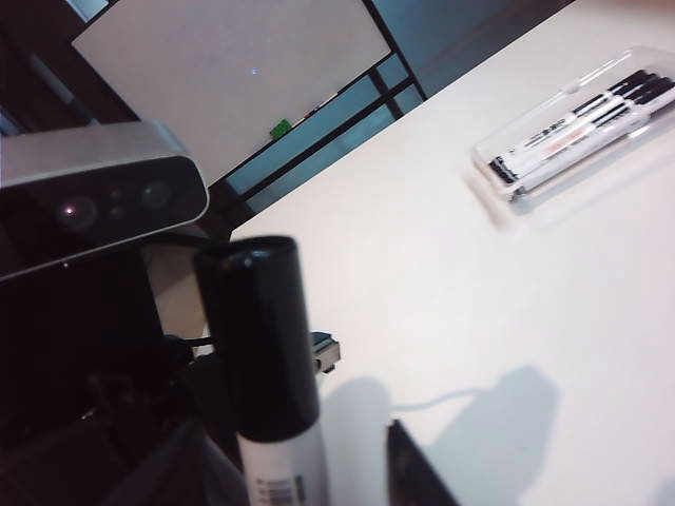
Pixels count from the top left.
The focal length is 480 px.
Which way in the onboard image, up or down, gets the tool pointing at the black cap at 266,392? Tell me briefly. Move the hand up.
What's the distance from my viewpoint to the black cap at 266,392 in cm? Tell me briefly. Roughly 7.7 cm from the viewpoint.
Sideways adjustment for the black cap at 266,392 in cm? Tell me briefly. Estimate: 0.3 cm left.
